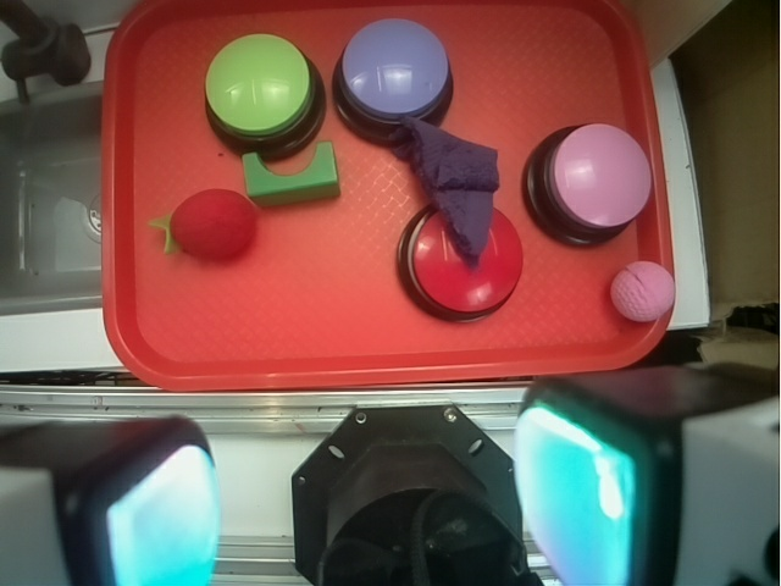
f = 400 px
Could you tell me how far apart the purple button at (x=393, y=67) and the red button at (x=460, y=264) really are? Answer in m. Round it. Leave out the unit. 0.14
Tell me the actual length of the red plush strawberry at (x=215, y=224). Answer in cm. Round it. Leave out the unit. 7
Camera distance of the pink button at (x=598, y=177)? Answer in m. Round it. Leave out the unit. 0.26
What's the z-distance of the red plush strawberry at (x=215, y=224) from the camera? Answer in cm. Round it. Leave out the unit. 25
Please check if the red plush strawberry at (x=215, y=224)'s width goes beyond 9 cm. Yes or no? no
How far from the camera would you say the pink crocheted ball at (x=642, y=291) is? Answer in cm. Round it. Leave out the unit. 27
